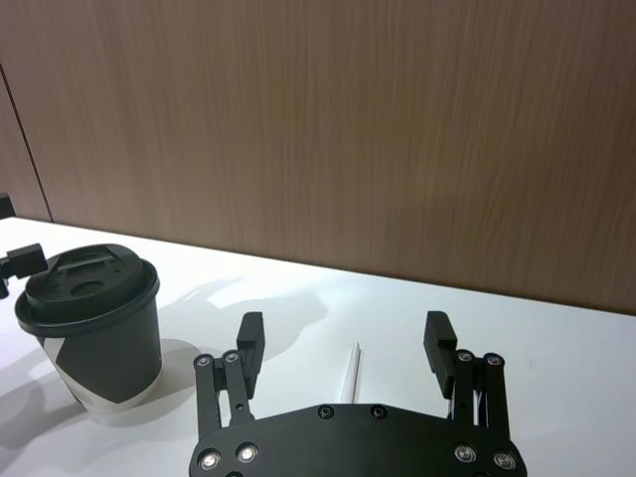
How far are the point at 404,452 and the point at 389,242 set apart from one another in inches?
13.72

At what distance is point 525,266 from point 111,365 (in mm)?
382

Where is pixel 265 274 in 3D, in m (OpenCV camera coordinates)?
(-0.064, 0.043, 0.466)

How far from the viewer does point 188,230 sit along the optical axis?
1.748 ft

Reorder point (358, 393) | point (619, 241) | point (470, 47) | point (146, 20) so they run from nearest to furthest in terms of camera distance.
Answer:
point (358, 393) → point (470, 47) → point (619, 241) → point (146, 20)

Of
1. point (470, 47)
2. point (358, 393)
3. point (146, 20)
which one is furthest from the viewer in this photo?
point (146, 20)

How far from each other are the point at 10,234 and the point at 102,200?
15.6 cm

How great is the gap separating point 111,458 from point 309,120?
33.3 cm

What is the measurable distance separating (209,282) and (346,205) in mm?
181

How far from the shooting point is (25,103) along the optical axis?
526mm

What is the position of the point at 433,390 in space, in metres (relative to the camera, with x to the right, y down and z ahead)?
(0.090, 0.120, 0.307)

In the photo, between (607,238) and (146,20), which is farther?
(146,20)

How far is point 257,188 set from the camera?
46.5 cm

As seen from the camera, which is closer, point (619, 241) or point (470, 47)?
point (470, 47)

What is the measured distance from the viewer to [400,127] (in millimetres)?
379

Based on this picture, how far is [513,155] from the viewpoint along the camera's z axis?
35.7cm

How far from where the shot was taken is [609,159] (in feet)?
1.09

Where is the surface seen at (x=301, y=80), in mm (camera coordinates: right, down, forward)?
(-18, -158, 390)

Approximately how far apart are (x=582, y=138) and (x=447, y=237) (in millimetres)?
148

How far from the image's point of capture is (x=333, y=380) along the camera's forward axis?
1.038 ft

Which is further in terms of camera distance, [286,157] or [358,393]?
[286,157]

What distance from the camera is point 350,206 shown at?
43.5 centimetres

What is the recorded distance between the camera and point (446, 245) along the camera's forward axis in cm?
41.9
